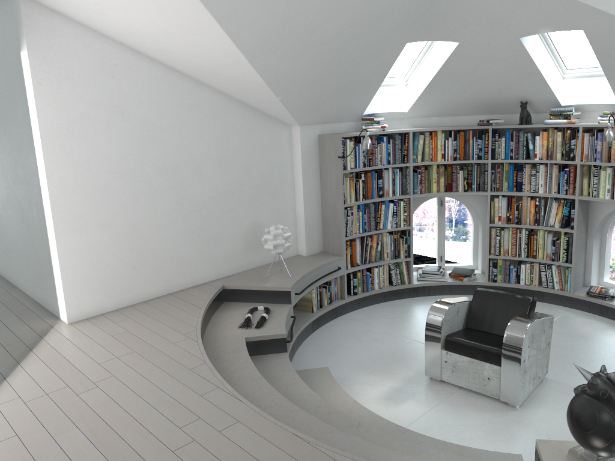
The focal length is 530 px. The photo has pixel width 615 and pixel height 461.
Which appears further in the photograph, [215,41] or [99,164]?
[99,164]

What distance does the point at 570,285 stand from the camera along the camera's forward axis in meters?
6.00

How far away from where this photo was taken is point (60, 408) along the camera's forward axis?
3179 mm

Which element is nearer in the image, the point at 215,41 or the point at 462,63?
the point at 215,41

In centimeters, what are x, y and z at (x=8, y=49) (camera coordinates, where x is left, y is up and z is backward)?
(244, 134, -433)

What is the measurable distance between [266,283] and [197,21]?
2.58 metres

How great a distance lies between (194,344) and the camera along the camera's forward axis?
395cm

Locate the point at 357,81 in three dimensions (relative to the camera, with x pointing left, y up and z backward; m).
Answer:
(-0.50, 1.34, -5.35)

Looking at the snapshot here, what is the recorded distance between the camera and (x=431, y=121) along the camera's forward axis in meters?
6.50

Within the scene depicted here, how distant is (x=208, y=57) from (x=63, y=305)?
93.6 inches

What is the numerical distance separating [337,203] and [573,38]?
15.0 metres

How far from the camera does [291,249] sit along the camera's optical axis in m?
6.10

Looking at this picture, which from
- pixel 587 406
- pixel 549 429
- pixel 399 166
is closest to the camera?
pixel 587 406

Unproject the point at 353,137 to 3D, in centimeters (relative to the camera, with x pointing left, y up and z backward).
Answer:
(-53, 89, -610)

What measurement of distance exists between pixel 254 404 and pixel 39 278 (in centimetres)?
259

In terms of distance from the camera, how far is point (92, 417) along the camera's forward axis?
3.07 meters

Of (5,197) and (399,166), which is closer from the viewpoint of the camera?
(5,197)

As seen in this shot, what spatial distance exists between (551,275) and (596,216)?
821 millimetres

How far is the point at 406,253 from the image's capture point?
6.45m

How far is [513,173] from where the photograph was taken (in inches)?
244

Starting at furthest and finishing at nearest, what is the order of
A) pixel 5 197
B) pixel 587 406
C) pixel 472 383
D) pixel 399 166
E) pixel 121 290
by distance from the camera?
pixel 399 166 > pixel 5 197 > pixel 121 290 > pixel 472 383 > pixel 587 406

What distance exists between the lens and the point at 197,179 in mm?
5147

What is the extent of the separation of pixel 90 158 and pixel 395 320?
11.7ft
